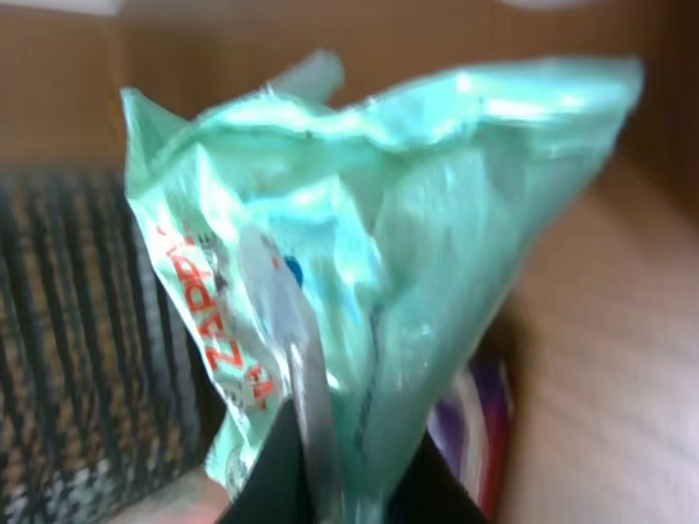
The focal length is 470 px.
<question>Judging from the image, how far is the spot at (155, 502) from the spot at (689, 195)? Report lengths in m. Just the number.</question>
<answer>0.538</answer>
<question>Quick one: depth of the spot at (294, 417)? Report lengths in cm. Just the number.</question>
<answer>7.8</answer>
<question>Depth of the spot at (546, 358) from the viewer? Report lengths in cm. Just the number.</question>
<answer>18.5</answer>
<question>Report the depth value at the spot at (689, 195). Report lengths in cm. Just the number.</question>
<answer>13.7</answer>
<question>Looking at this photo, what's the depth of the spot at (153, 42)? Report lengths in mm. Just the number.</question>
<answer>541</answer>
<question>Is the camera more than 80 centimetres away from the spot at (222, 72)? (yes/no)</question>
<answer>No</answer>
